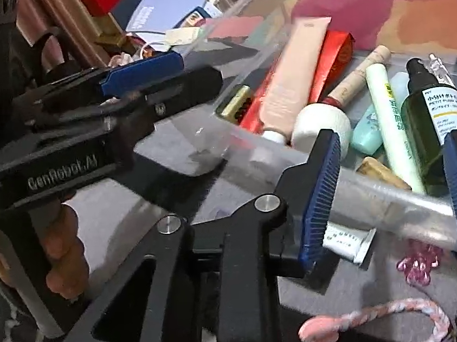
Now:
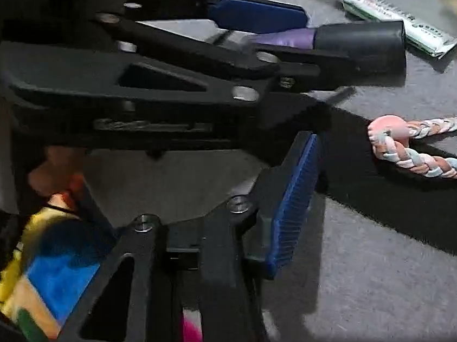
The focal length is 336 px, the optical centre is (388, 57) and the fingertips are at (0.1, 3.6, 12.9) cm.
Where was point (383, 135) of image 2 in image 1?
[309, 340]
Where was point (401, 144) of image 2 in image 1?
out of view
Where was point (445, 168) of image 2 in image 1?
out of view
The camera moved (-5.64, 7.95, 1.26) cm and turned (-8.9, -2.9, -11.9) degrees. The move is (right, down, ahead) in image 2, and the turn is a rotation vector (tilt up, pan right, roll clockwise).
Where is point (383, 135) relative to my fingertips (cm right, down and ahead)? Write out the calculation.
Match in image 1: (309, 340)
Lens distortion: too large to triangulate
Depth by eye ≈ 12.6 cm
Right of the camera = (x − centre x) × depth ÷ focal length = (383 − 388) × 12.6 ÷ 336 = -0.2 cm
Down from the camera = (y − centre y) × depth ÷ focal length = (135 − 57) × 12.6 ÷ 336 = 2.9 cm
Offset = (right, down, depth) − fingertips = (-0.2, 2.9, 12.6) − (0.1, 3.6, 12.9) = (-0.3, -0.7, -0.3) cm
If I closed now, would that point be between the fingertips? yes
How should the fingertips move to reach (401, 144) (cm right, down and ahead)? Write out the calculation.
Match in image 1: out of view, so can't triangulate
Depth by eye ≈ 12.3 cm
Right of the camera = (x − centre x) × depth ÷ focal length = (401 − 388) × 12.3 ÷ 336 = 0.5 cm
Down from the camera = (y − centre y) × depth ÷ focal length = (144 − 57) × 12.3 ÷ 336 = 3.2 cm
Offset = (right, down, depth) − fingertips = (0.5, 3.2, 12.3) − (0.1, 3.6, 12.9) = (0.4, -0.4, -0.6) cm
If I closed now, would that point be between the fingertips? yes
